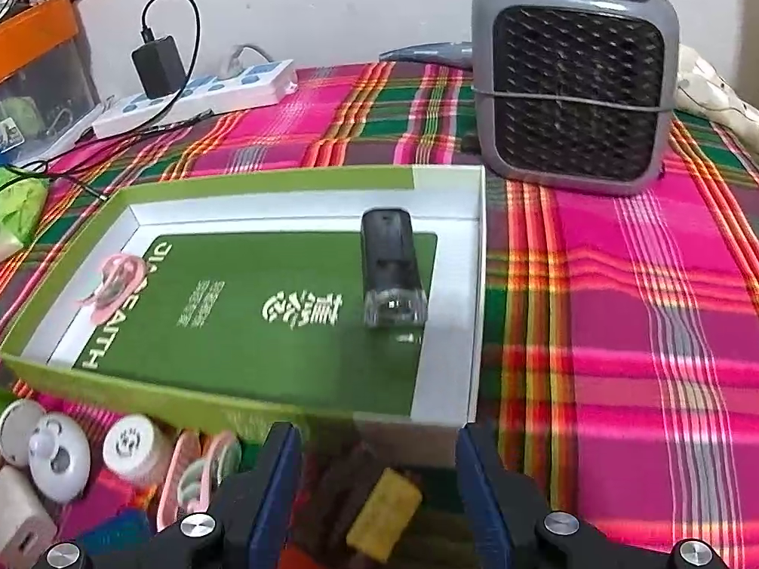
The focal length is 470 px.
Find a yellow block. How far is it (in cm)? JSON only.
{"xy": [385, 506], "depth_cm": 12.8}
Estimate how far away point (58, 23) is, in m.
0.45
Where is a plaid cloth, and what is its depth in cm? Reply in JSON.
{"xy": [679, 341], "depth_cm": 17.7}
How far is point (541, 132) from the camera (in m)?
0.23
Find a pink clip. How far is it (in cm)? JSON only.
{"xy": [109, 281], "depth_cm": 23.3}
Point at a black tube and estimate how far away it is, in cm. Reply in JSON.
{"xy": [389, 265], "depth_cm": 20.2}
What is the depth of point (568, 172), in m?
0.24
